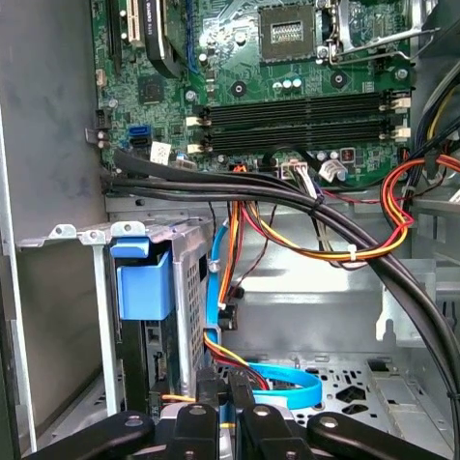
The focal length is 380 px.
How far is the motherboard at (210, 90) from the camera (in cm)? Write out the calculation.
Real span ≈ 24.0 cm
Edges: (98, 90), (409, 90)
Span in pixels = 409 - 98 = 311 px
Distance = focal length * real span / span in pixels = 380 * 24.0 / 311 = 29.3 cm
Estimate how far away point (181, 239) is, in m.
0.20
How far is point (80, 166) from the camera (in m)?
0.30
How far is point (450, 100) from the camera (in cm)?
27.4
